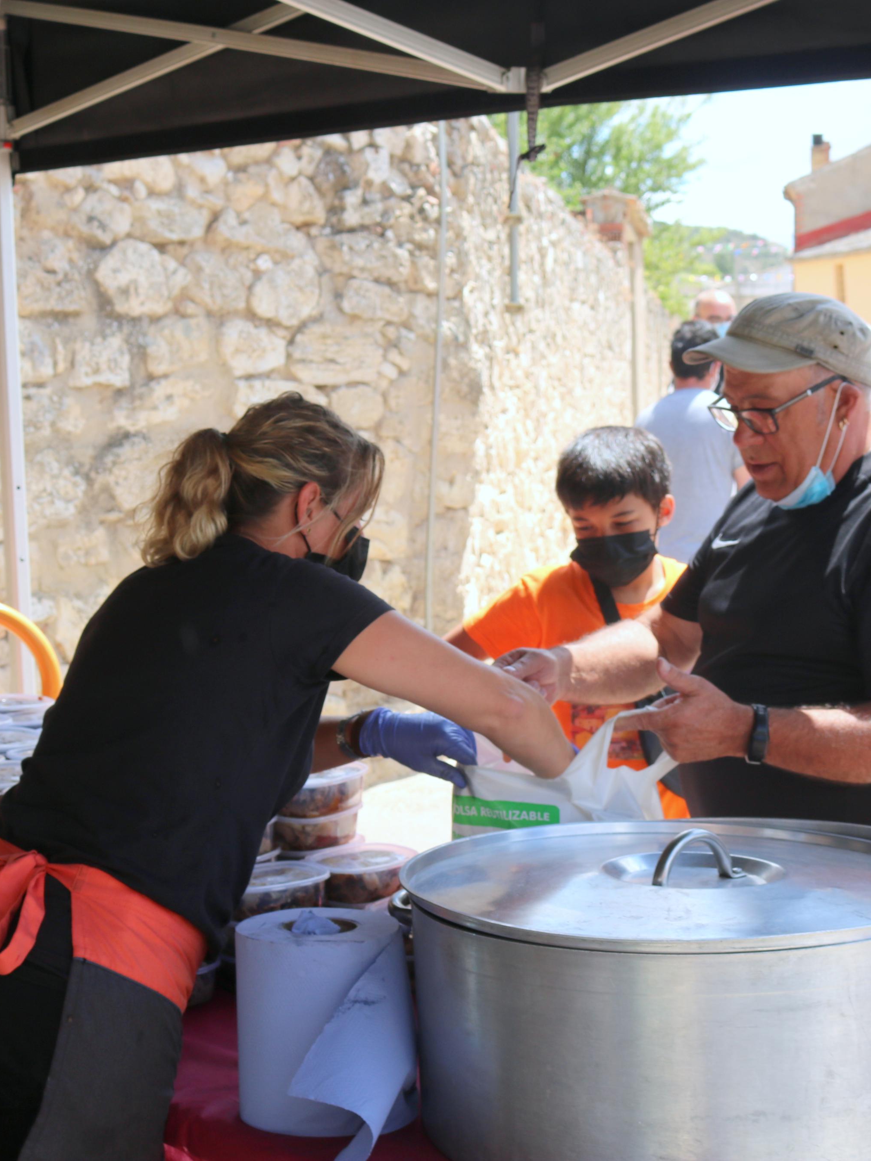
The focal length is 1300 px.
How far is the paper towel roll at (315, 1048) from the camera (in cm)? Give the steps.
Edges: (341, 908), (341, 1156)
Actual size ≈ 24.8 cm
Size in pixels = 1156 - 908 = 248 px
Distance = focal length * actual size / size in pixels = 1300 * 24.8 / 248 = 130.0 cm
